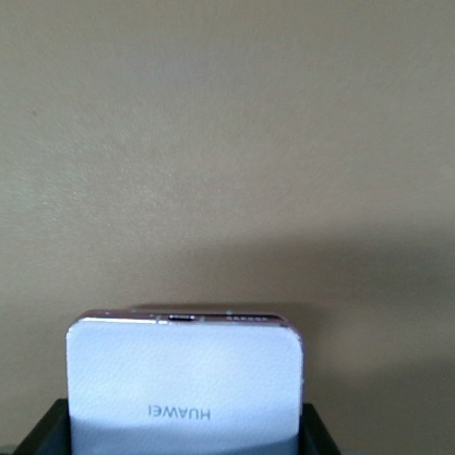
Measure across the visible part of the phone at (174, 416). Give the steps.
Real size ≈ 7.3 cm
Opposite edges: (70, 416), (298, 416)
Size in pixels = 298 − 70 = 228 px
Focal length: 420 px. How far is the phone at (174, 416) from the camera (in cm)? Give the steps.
Depth = focal length × real size ÷ size in pixels = 420 × 7.3 ÷ 228 = 13.4 cm
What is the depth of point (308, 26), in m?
0.15
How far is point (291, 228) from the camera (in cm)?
16.1
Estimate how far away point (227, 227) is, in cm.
16.4
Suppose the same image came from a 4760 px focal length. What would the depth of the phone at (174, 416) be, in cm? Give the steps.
Depth = focal length × real size ÷ size in pixels = 4760 × 7.3 ÷ 228 = 152.4 cm
